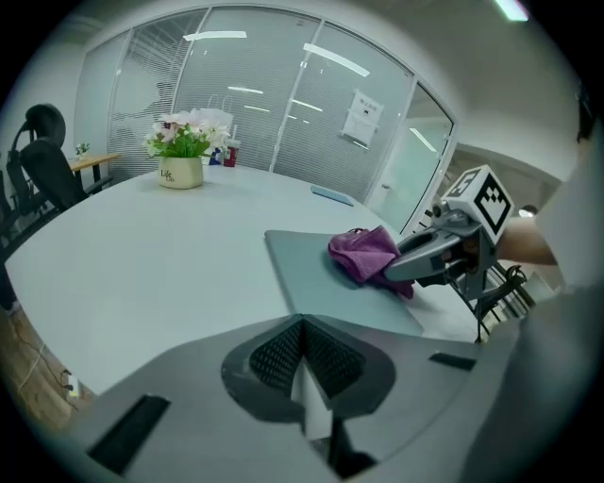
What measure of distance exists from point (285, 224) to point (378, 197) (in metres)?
1.952

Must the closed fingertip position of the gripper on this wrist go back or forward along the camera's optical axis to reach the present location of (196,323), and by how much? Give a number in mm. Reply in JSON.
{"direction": "back", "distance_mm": 20}

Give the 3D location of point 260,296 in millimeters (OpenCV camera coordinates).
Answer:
(-40, 53, 132)

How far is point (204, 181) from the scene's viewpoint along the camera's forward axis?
0.374 metres

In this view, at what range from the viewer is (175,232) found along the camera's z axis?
0.532 feet

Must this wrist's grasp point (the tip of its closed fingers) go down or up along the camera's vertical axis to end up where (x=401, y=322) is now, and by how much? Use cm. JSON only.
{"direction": "down", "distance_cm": 4.2}

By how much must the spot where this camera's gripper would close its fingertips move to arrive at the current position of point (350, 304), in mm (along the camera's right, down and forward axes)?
(46, 14, 34)

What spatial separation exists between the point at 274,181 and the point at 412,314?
65.0 centimetres

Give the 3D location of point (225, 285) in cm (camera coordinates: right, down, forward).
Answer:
(-7.6, 4.3, 12.9)

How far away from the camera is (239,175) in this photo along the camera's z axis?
0.541 metres

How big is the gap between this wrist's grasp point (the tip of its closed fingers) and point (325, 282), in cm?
5.6

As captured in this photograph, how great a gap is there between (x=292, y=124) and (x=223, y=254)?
141.6 cm

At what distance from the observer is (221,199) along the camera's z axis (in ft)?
0.972

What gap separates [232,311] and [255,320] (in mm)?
21

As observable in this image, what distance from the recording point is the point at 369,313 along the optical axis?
0.457 feet

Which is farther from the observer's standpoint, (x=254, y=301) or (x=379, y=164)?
(x=379, y=164)

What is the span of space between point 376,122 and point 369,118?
3.35 inches

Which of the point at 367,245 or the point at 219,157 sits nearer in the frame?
the point at 367,245

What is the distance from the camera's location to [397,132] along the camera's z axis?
1146mm

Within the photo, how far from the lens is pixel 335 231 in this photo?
0.323m

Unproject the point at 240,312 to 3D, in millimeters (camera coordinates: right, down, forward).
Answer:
(-53, 61, 111)

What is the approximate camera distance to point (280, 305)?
130 mm

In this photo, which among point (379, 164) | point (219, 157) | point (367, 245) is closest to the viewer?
point (367, 245)

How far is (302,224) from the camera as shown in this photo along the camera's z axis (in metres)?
0.300

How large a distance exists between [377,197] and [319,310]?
2057mm

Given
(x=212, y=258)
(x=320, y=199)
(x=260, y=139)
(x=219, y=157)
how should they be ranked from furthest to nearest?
(x=260, y=139) → (x=219, y=157) → (x=320, y=199) → (x=212, y=258)
